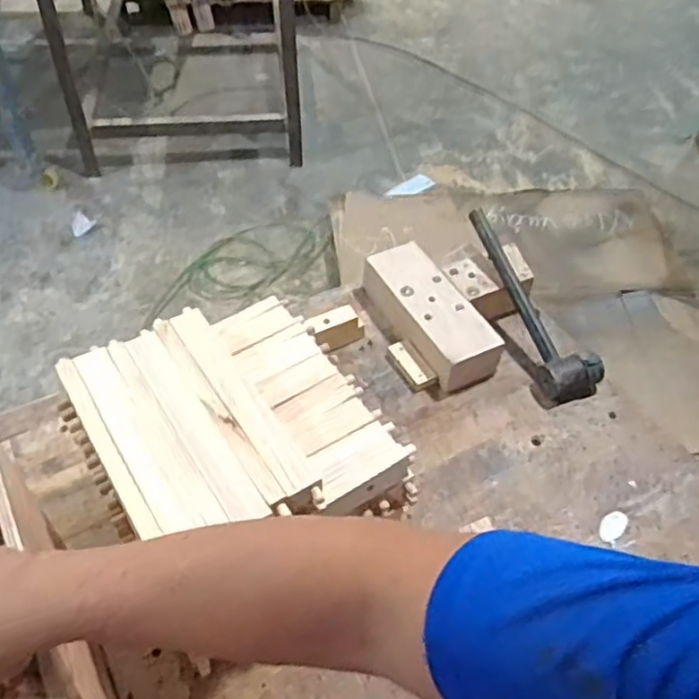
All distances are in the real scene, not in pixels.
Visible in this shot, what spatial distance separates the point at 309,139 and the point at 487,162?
27.05 inches

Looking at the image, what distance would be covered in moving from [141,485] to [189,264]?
1690mm

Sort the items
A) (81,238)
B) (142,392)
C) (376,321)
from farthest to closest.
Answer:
(81,238)
(376,321)
(142,392)

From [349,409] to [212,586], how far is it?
336 mm

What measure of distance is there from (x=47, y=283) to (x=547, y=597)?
7.182 ft

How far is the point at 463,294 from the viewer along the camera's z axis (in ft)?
3.17

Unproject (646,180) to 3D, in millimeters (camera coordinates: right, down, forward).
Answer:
(1085, -617, 2540)

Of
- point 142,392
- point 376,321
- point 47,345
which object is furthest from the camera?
point 47,345

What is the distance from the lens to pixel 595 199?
2.26 metres

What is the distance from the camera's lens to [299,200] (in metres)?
2.61

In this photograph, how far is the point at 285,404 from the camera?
0.71m

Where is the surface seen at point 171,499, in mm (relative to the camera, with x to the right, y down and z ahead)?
(-152, 128, 593)

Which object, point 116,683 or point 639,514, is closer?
point 116,683

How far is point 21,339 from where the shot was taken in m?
2.05

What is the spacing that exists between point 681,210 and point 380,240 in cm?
119.0

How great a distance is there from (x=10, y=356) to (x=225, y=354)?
1.57 meters

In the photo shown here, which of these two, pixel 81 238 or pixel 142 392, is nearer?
pixel 142 392

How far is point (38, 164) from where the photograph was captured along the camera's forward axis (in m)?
2.45

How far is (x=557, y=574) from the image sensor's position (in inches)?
11.79

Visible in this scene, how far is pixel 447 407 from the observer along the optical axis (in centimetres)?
90.8

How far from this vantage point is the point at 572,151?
2.69 meters

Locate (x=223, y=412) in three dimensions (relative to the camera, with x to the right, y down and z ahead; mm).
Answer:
(-118, 59, 653)
